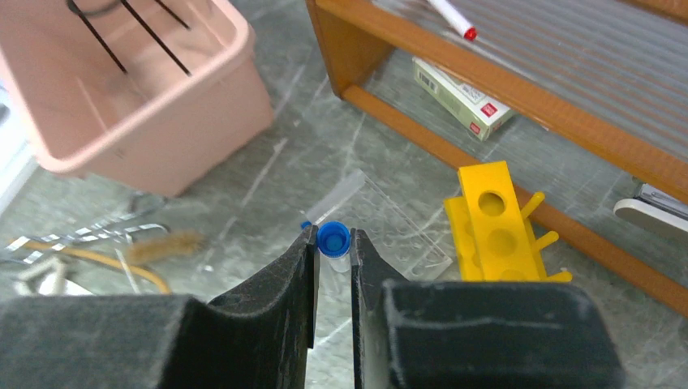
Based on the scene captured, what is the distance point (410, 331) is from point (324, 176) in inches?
14.90

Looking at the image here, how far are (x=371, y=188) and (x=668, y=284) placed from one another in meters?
0.284

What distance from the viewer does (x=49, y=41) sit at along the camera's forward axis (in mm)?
434

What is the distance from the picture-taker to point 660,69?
236mm

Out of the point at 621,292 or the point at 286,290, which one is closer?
the point at 286,290

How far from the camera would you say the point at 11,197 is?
1.509 feet

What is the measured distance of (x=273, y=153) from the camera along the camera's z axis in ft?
1.414

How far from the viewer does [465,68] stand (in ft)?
0.815

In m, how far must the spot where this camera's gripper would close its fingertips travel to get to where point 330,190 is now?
0.255

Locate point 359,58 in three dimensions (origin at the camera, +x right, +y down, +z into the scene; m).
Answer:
(0.010, -0.153, 0.402)

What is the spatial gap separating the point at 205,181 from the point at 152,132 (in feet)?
0.411

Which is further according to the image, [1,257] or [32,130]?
[1,257]

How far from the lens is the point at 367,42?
395 mm

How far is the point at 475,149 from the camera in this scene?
1.262ft

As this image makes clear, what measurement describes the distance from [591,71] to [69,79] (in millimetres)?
558

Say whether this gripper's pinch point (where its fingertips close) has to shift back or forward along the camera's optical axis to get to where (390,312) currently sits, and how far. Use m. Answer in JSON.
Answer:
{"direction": "back", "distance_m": 0.109}

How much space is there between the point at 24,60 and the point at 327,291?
404mm

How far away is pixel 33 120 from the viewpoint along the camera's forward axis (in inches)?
12.13

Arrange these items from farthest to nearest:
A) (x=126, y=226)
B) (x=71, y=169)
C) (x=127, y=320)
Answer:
(x=126, y=226)
(x=71, y=169)
(x=127, y=320)

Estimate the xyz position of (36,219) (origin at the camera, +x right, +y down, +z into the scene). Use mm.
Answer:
(-404, 34, 448)

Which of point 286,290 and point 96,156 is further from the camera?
point 96,156

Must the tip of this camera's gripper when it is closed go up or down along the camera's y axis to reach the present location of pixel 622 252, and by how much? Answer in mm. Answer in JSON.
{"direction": "down", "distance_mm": 36}

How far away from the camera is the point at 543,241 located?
277 millimetres

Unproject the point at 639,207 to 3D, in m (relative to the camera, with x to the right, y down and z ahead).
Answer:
(0.255, 0.013, 0.307)

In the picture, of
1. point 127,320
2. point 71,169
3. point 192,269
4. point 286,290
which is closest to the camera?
point 127,320

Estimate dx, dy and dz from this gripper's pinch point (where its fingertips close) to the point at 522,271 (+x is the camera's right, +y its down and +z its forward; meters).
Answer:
(0.133, 0.039, 0.110)

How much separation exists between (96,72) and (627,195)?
26.50 inches
